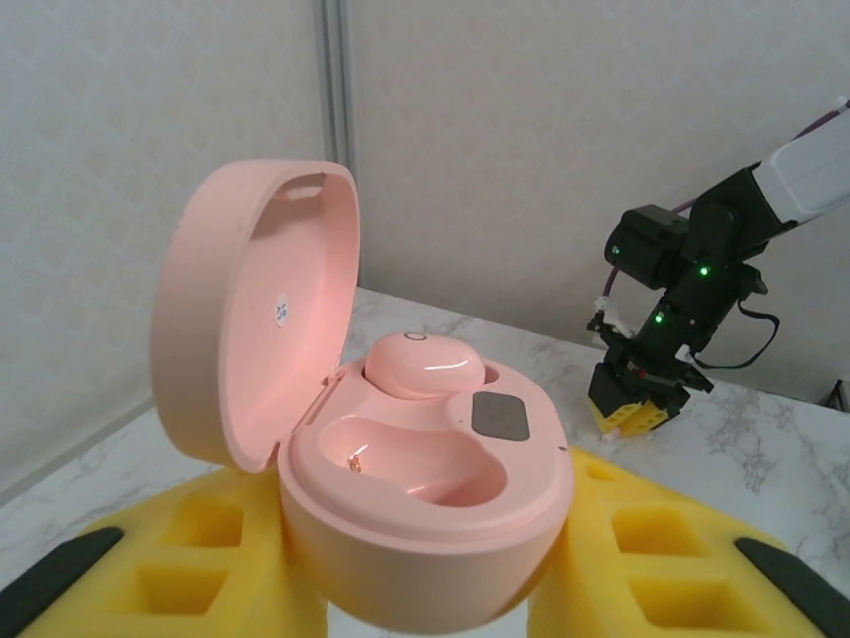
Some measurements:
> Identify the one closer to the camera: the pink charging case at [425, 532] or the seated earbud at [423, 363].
The pink charging case sits closer.
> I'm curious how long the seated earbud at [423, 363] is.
Somewhere around 21 mm.
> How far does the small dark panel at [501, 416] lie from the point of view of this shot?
Roughly 78 mm from the viewpoint.
